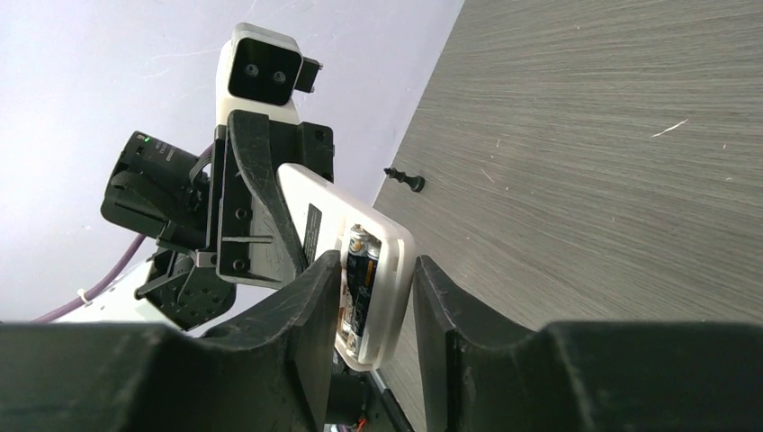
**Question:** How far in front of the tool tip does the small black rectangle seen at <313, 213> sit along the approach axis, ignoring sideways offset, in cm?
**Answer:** roughly 2.9 cm

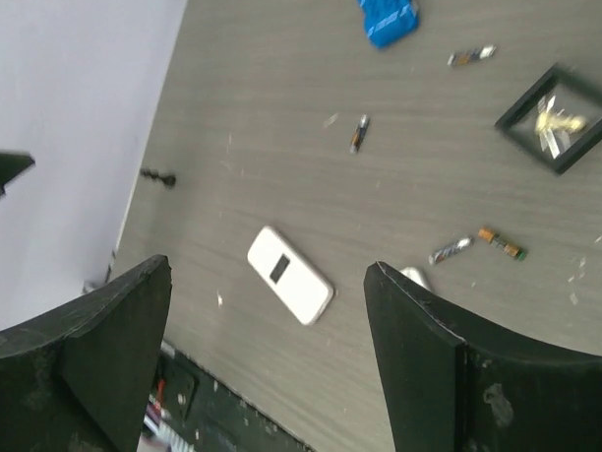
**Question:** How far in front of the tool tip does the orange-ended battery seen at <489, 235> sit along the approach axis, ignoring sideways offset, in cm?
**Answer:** roughly 15.1 cm

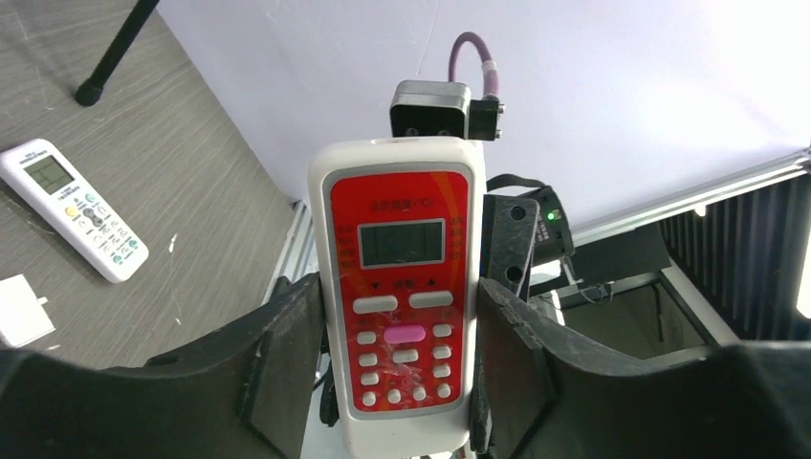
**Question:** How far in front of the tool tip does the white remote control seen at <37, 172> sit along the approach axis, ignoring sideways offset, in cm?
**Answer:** roughly 16.6 cm

